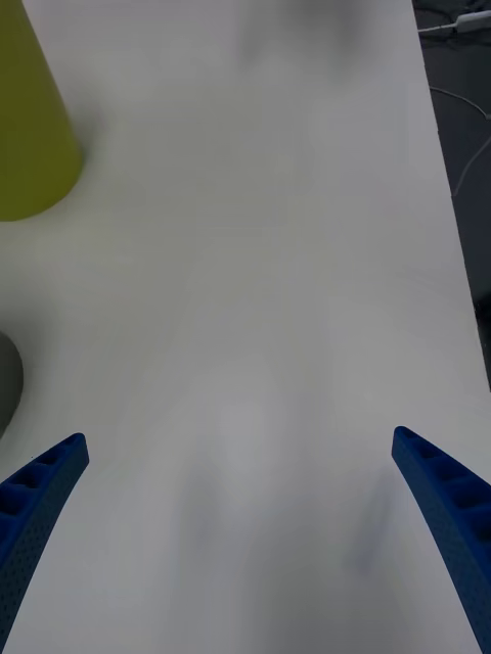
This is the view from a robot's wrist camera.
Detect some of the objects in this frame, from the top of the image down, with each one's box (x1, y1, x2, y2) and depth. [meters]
- yellow-green cylinder: [0, 0, 82, 221], 0.413 m
- white cable: [418, 22, 457, 35], 1.720 m

